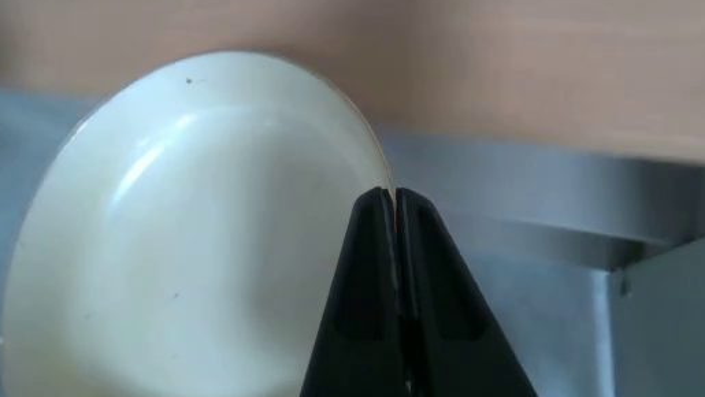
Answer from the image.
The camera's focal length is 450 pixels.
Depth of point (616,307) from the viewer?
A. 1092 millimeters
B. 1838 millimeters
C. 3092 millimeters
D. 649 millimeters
D
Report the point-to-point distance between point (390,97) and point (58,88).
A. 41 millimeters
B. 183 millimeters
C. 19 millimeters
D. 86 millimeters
B
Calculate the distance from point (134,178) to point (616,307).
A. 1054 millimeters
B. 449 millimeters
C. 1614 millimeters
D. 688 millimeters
D
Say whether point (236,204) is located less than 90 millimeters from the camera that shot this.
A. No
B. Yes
A
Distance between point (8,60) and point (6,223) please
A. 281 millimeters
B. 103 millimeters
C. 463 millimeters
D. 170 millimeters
C
